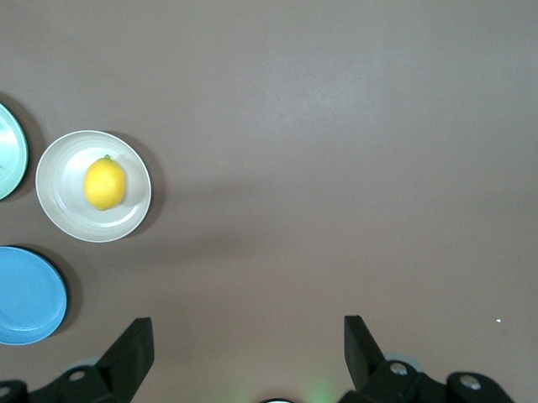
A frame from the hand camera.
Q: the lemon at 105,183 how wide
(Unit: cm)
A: Edge to edge, the lemon at 105,183 spans 6.9 cm.
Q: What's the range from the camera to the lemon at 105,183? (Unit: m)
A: From the viewpoint of this photo, the lemon at 105,183 is 0.522 m away.
